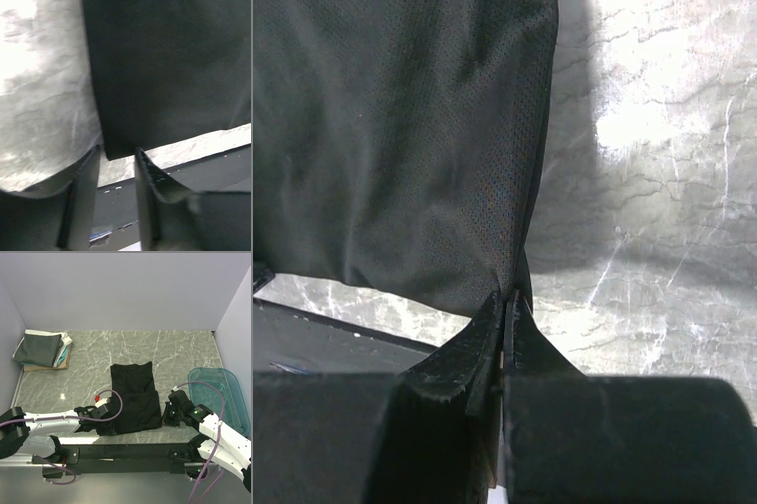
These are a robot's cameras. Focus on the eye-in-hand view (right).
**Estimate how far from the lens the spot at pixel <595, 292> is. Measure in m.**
0.18 m.

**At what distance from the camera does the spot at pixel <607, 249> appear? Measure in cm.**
The camera is 17 cm from the spot at pixel <607, 249>.

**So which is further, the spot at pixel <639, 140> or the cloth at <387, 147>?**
Farther: the cloth at <387, 147>

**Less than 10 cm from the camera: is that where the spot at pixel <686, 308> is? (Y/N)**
N.

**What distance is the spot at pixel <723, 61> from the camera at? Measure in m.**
Approximately 0.12 m.

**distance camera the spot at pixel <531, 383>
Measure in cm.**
I'd estimate 3 cm.

